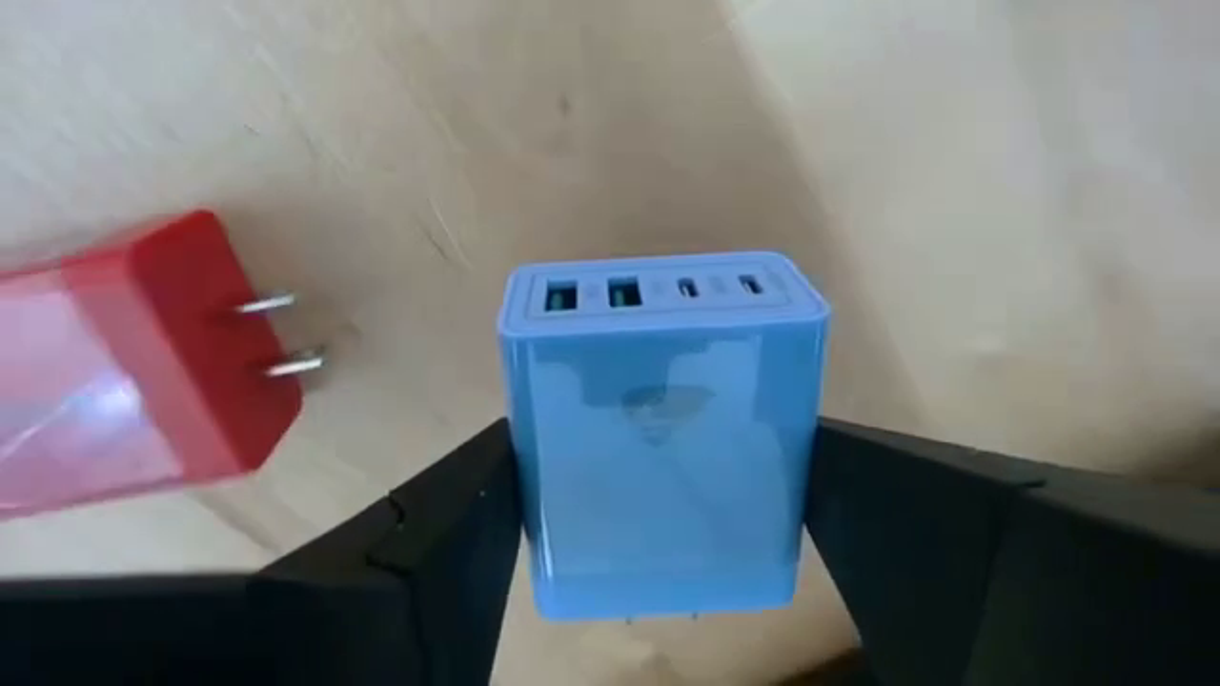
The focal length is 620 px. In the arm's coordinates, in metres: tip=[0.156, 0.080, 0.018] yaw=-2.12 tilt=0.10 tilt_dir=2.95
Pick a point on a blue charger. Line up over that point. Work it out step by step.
Blue charger: at (660, 437)
Spot straight below the gripper: (667, 445)
Offset right in the image: about -0.004 m
Offset up in the image: about 0.013 m
Image right, in the arm's axes = (cos(yaw), sin(yaw)) = (cos(-2.12), sin(-2.12)) = (-0.522, -0.853)
Image up, in the arm's axes = (-sin(yaw), cos(yaw)) = (0.853, -0.522)
Move = offset right * image right + offset up * image up = -0.004 * (-0.522, -0.853) + 0.013 * (0.853, -0.522) = (0.013, -0.003) m
Goal = tip + move = (0.156, 0.080) + (0.013, -0.003) = (0.169, 0.077) m
Distance to move = sqrt(0.013^2 + (-0.003)^2) = 0.013 m
Lined up to begin with (within 0.02 m)? 0.013 < 0.02, so yes
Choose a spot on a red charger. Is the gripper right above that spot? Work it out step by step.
Red charger: at (124, 363)
Spot straight below the gripper: (667, 445)
Offset right in the image: about -0.089 m
Offset up in the image: about 0.017 m
Image right, in the arm's axes = (cos(yaw), sin(yaw)) = (cos(-2.12), sin(-2.12)) = (-0.522, -0.853)
Image up, in the arm's axes = (-sin(yaw), cos(yaw)) = (0.853, -0.522)
Move = offset right * image right + offset up * image up = -0.089 * (-0.522, -0.853) + 0.017 * (0.853, -0.522) = (0.061, 0.067) m
Goal = tip + move = (0.156, 0.080) + (0.061, 0.067) = (0.217, 0.147) m
Distance to move = sqrt(0.061^2 + 0.067^2) = 0.091 m
Lined up (within 0.02 m)? 0.091 >= 0.02, so no
